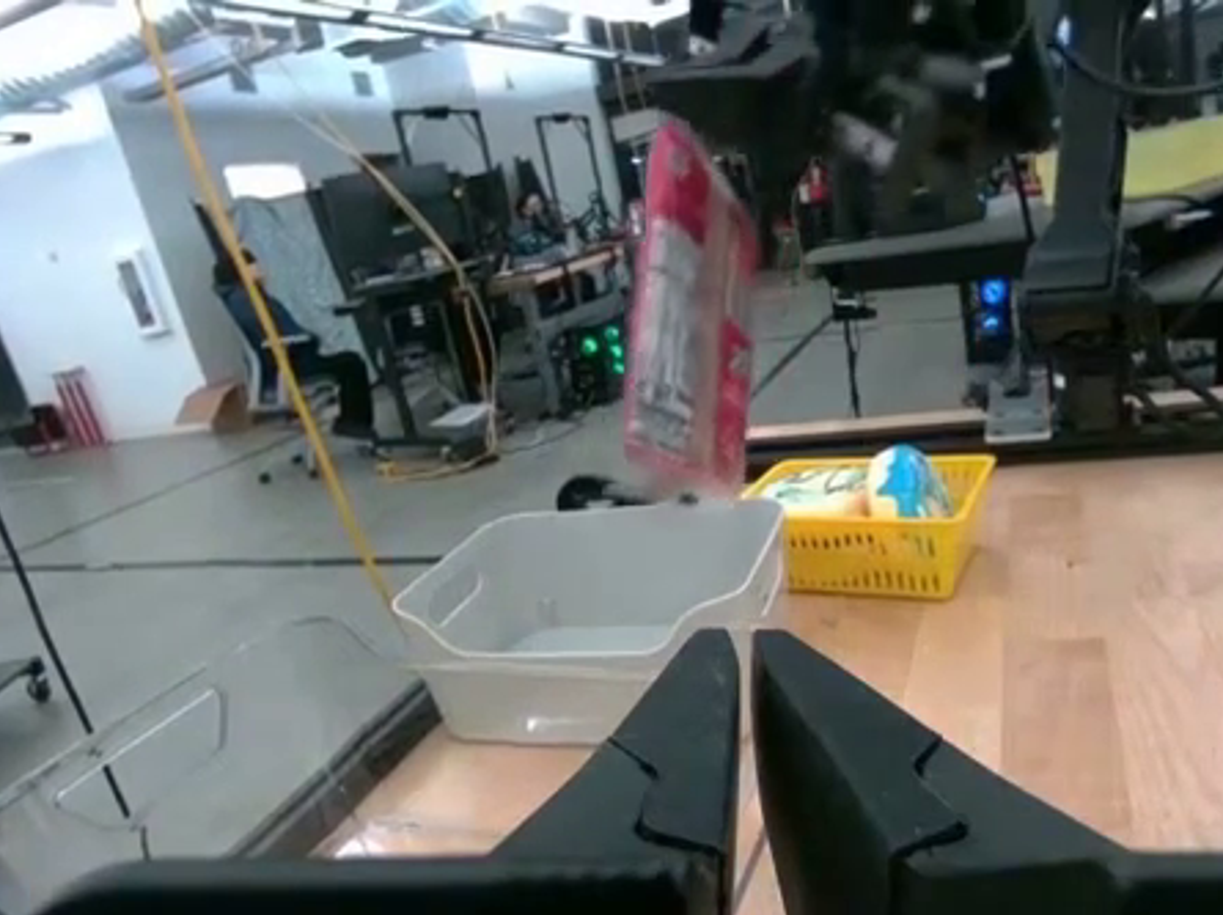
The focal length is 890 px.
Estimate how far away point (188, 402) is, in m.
5.718
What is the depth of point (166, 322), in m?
5.578
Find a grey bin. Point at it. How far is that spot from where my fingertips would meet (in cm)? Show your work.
Where the fingertips would meet: at (736, 659), depth: about 11.0 cm
Grey bin: at (589, 619), depth: about 56.1 cm
Ahead = object depth - fingertip depth = 56.1 - 11.0 = 45.1 cm
Right of the fingertips: about -5.0 cm
Down from the fingertips: about 5.4 cm
Total distance = sqrt(ahead^2 + right^2 + down^2) = sqrt(45.1^2 + (-5.0)^2 + 5.4^2) = 45.7 cm
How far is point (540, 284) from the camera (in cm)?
464.1
